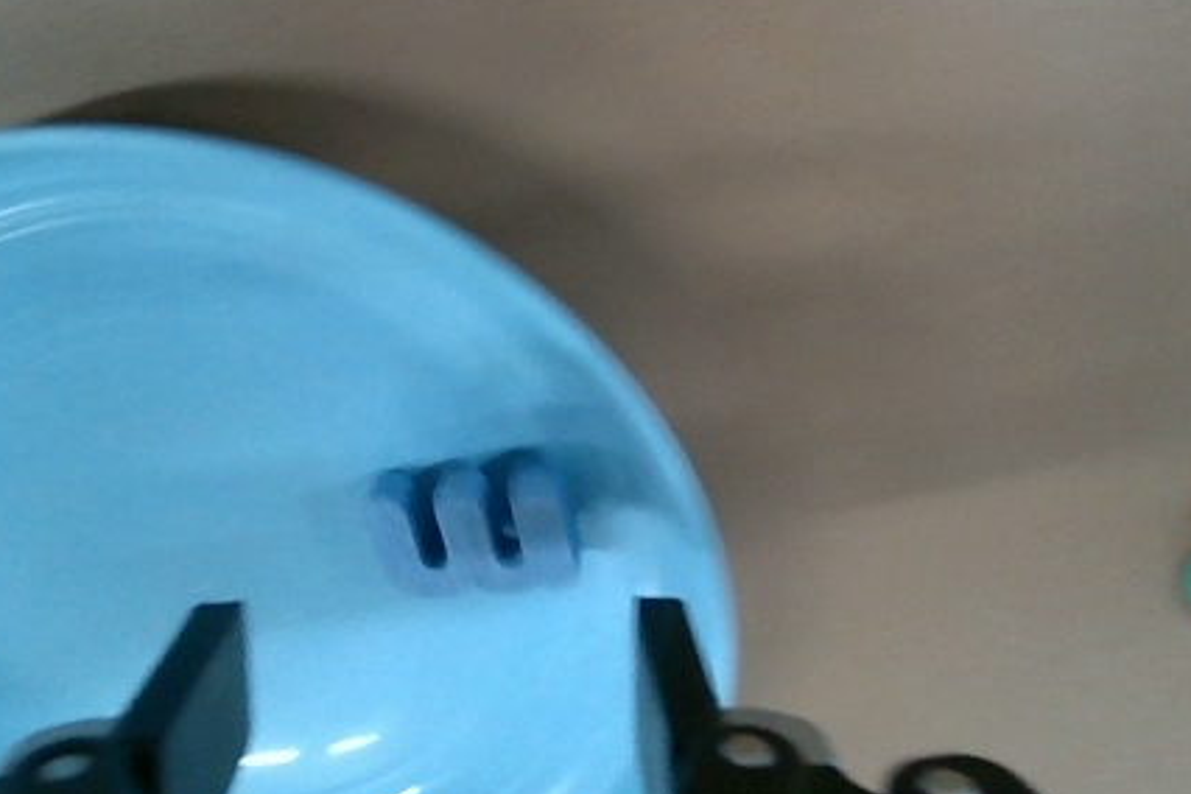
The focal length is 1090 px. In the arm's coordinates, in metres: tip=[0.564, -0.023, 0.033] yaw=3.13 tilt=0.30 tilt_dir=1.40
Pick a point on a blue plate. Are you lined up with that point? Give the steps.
Blue plate: pixel (12, 398)
Where the gripper would land: (456, 539)
Offset right in the picture ≈ -0.079 m
Offset up in the picture ≈ 0.023 m
Picture right, in the arm's axes = (cos(yaw), sin(yaw)) = (cos(3.13), sin(3.13)) = (-1.000, 0.012)
Picture up, in the arm's axes = (-sin(yaw), cos(yaw)) = (-0.012, -1.000)
Move = offset right × picture right + offset up × picture up = -0.079 × (-1.000, 0.012) + 0.023 × (-0.012, -1.000) = (0.079, -0.024) m
Target = tip + move = (0.564, -0.023) + (0.079, -0.024) = (0.643, -0.047) m
Length of the move = √(0.079² + (-0.024)²) = 0.083 m
Lined up (within 0.02 m)? 0.083 ≥ 0.02, so no
